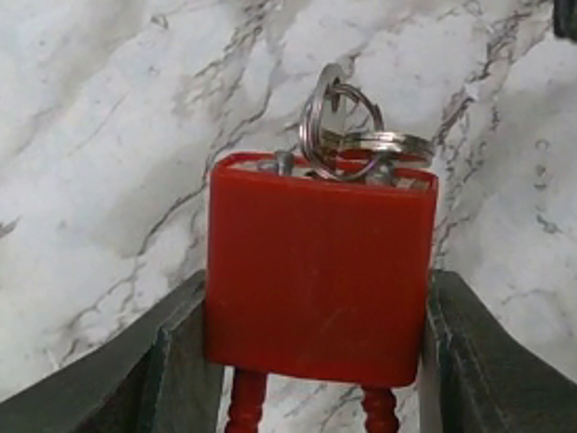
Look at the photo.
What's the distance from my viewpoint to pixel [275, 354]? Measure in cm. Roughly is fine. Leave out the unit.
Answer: 12
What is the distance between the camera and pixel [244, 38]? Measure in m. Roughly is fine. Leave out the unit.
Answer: 0.34
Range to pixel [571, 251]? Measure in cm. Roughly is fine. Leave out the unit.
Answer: 31
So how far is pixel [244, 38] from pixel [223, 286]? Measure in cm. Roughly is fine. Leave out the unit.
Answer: 24
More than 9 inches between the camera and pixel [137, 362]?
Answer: no
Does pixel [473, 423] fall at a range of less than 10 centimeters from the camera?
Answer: yes
